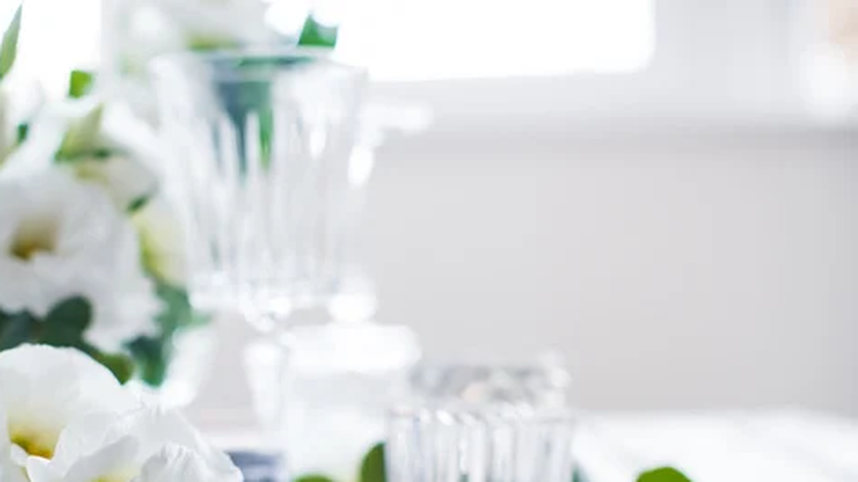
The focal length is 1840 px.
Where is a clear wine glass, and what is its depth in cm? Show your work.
Position in the image: (261, 183)
Edge pixels: (251, 52), (272, 435)
Apparent size = sqrt((272 - 251)^2 + (435 - 52)^2) = 384 px
Actual size ≈ 19.0 cm
Distance = focal length * actual size / apparent size = 1840 * 19.0 / 384 = 91.0 cm
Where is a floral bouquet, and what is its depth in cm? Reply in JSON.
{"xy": [64, 477], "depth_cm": 57.7}
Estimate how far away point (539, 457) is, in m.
0.724
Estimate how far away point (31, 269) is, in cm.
80.6
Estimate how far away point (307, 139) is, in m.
0.905
